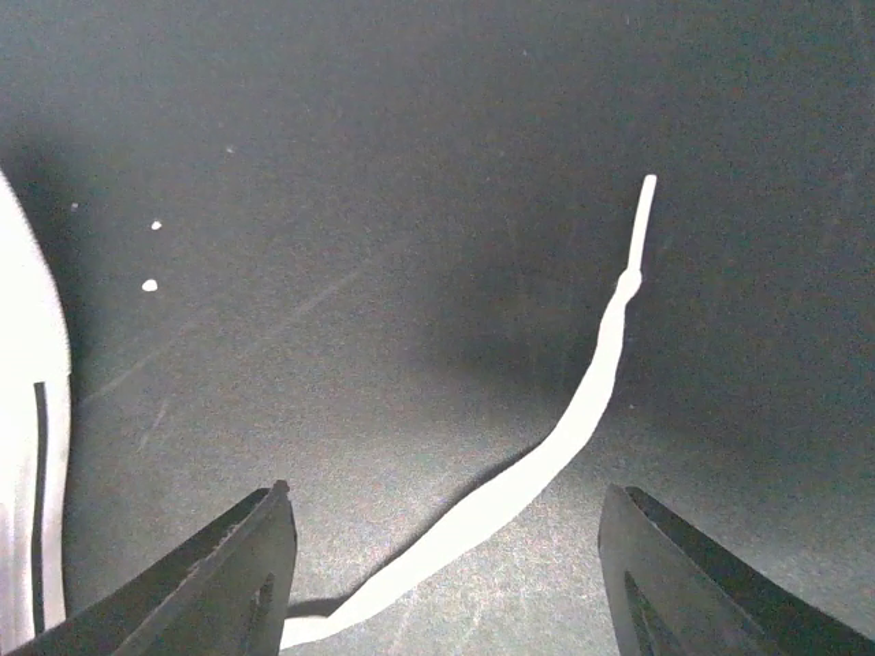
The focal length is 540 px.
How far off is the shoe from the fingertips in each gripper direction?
4.6 inches left, 0.1 inches up and 2.3 inches forward from the fingertips.
